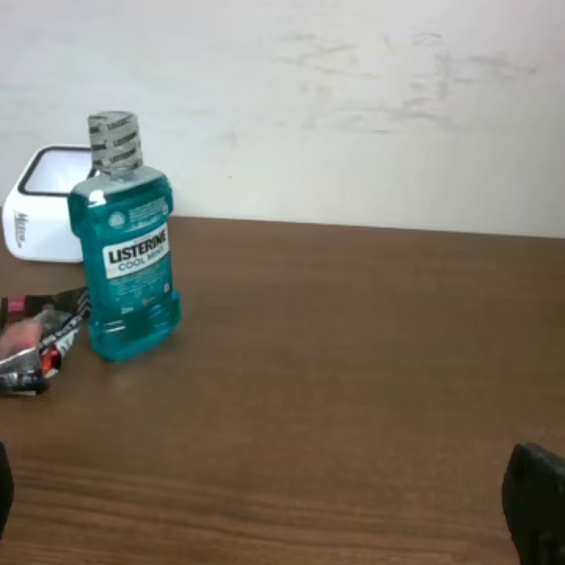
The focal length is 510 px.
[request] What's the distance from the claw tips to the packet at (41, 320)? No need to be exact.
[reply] 33 cm.
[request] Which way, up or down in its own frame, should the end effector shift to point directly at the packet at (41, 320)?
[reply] Down.
